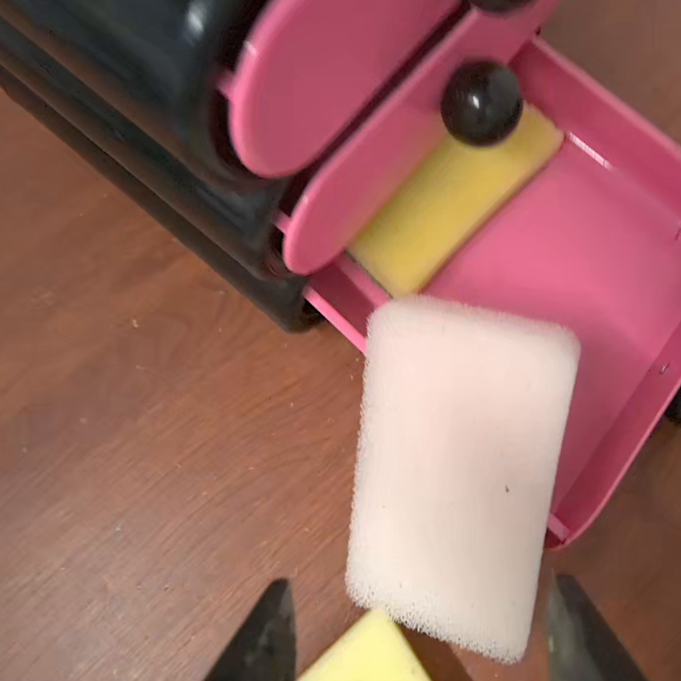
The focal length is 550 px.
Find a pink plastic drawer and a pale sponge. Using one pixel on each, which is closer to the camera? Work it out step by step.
Pink plastic drawer: at (624, 248), depth ≈ 28.2 cm
Pale sponge: at (471, 375), depth ≈ 18.3 cm
Comparison: 18.3 < 28.2
Closer to the camera: pale sponge
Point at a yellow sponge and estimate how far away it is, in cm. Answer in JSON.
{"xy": [465, 179], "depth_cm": 27.1}
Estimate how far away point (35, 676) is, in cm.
21.9
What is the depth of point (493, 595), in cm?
17.9
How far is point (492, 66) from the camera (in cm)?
20.0
